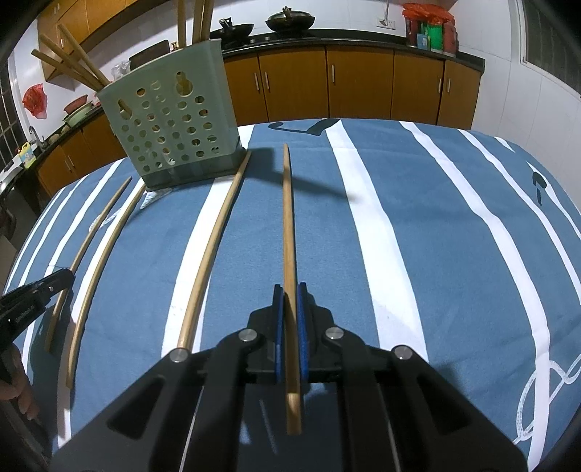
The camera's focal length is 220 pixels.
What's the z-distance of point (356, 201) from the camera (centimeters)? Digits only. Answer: 18.1
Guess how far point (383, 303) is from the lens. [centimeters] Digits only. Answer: 12.1
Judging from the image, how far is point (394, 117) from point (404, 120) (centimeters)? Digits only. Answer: 8.1
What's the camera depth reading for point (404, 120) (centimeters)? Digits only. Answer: 120.2
